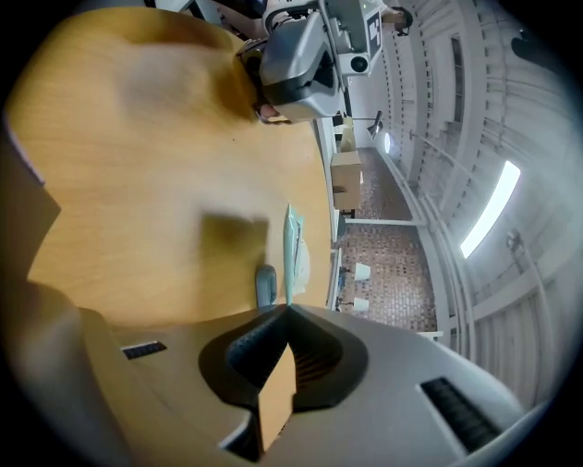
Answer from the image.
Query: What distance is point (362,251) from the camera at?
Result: I'd say 236.2 centimetres.
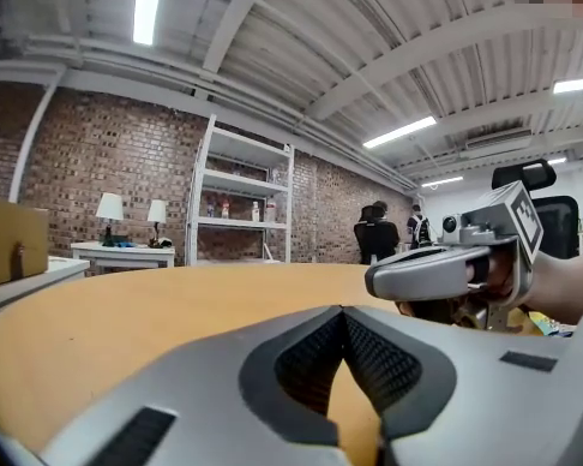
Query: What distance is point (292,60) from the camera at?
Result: I'd say 162.7 centimetres.
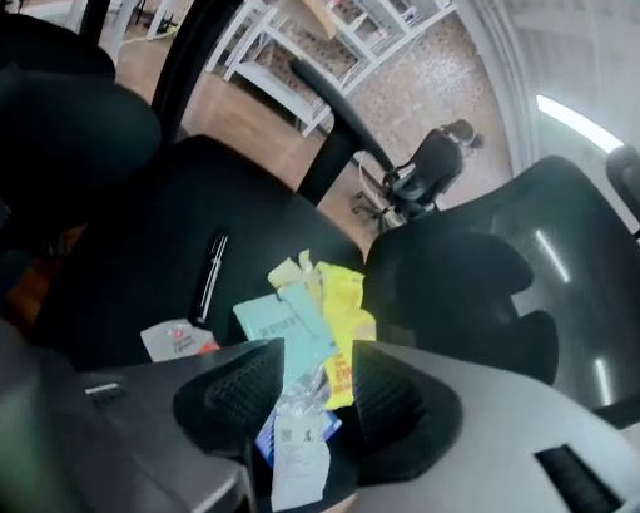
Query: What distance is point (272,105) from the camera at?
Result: I'd say 153.0 centimetres.
